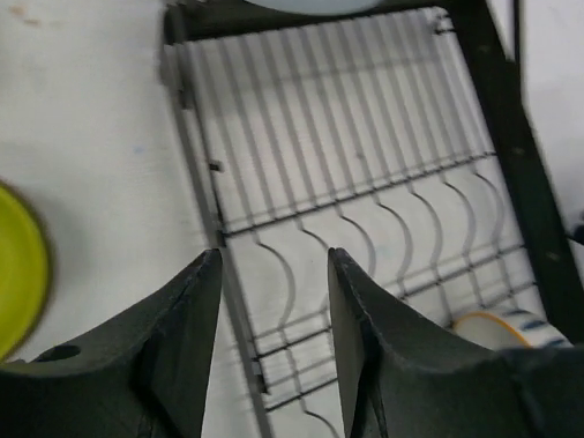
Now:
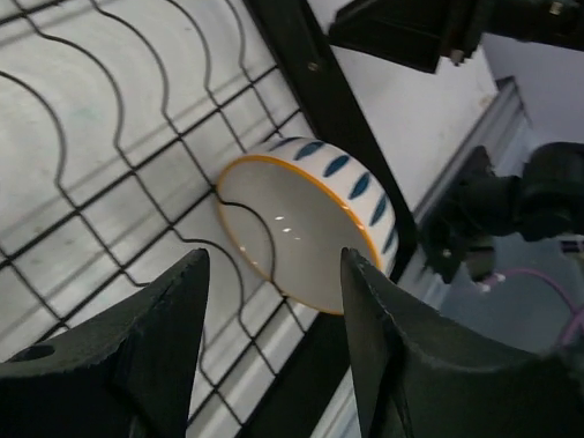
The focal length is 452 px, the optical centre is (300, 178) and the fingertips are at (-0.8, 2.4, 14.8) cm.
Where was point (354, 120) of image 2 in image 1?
[581, 308]
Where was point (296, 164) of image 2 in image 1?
[521, 334]
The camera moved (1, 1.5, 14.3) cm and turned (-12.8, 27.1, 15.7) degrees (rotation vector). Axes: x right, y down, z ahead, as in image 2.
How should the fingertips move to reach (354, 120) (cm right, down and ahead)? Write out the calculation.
In image 1: (581, 308)
Lens distortion: small
Corrected for the turn = (581, 308) rotated by (12.8, -27.1, -15.7) degrees = (343, 152)
Parallax in y = 152 - 120 = 32 px
Pixels from centre = 152 - 178 = -26 px
Depth = (focal length * move down - pixels from centre * move ahead) / parallax = (452 * 1.5 - (-26) * 14.3) / 32 = (678 - (-371.8)) / 32 = 1049.8 / 32 = 32.8 cm
Right of the camera = (x - centre x) * depth / focal length = (354 - 300) * 32.8 / 452 = 3.9 cm
Down from the camera = (y - centre y) * depth / focal length = (120 - 178) * 32.8 / 452 = -4.2 cm
From the fingertips = (right, down, depth) - fingertips = (3.9, -4.2, 32.8) - (-0.8, 2.4, 14.8) = (4.7, -6.6, 18.0) cm
Would the fingertips close on that exact spot? no
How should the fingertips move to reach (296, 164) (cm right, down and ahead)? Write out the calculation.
In image 1: (521, 334)
Lens distortion: small
Corrected for the turn = (521, 334) rotated by (12.8, -27.1, -15.7) degrees = (305, 188)
Parallax in y = 188 - 164 = 24 px
Pixels from centre = 188 - 178 = 10 px
Depth = (focal length * move down - pixels from centre * move ahead) / parallax = (452 * 1.5 - 10 * 14.3) / 24 = (678 - 143) / 24 = 535 / 24 = 22.3 cm
Right of the camera = (x - centre x) * depth / focal length = (296 - 300) * 22.3 / 452 = -0.2 cm
Down from the camera = (y - centre y) * depth / focal length = (164 - 178) * 22.3 / 452 = -0.7 cm
From the fingertips = (right, down, depth) - fingertips = (-0.2, -0.7, 22.3) - (-0.8, 2.4, 14.8) = (0.6, -3.1, 7.5) cm
Would the fingertips close on that exact spot? no
